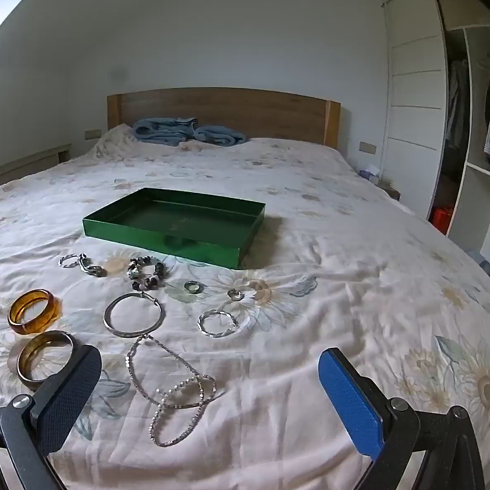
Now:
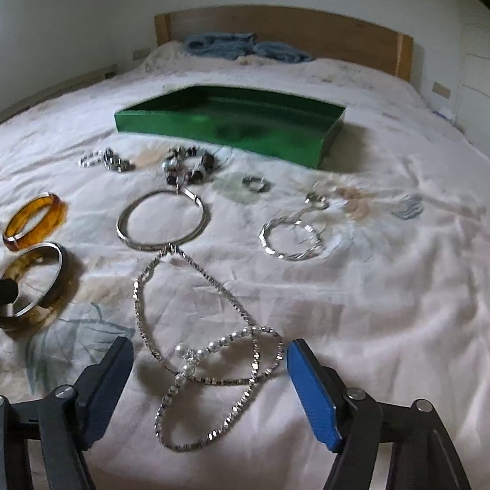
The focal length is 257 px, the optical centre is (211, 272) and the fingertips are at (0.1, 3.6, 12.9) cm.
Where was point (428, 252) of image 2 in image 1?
[315, 317]
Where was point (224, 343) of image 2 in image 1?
[182, 385]
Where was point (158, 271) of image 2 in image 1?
[139, 350]
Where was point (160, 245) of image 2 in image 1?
[136, 333]
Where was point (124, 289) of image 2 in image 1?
[119, 361]
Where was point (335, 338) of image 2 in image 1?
[247, 377]
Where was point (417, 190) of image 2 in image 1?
[317, 269]
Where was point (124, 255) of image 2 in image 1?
[115, 341]
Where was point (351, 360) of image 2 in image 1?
[258, 388]
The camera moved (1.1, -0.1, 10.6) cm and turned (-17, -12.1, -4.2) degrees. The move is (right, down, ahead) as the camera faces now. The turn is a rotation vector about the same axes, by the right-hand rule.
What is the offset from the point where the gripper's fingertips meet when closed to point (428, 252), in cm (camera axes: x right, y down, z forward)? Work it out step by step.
In image 1: (315, 317)
Lens distortion: too large to triangulate
Depth by eye ≈ 14.6 cm
Right of the camera ≈ 16.9 cm
Down from the camera ≈ -1.6 cm
Offset = (right, down, depth) - fingertips = (16.9, -1.6, 14.6) - (0.1, 3.6, 12.9) = (16.8, -5.2, 1.7) cm
Between the fingers? no
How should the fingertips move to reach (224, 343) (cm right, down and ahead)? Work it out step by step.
In image 1: (182, 385)
Lens distortion: too large to triangulate
Depth by eye ≈ 12.1 cm
Right of the camera ≈ 0.6 cm
Down from the camera ≈ 3.5 cm
Offset = (right, down, depth) - fingertips = (0.6, 3.5, 12.1) - (0.1, 3.6, 12.9) = (0.5, -0.1, -0.8) cm
Between the fingers? yes
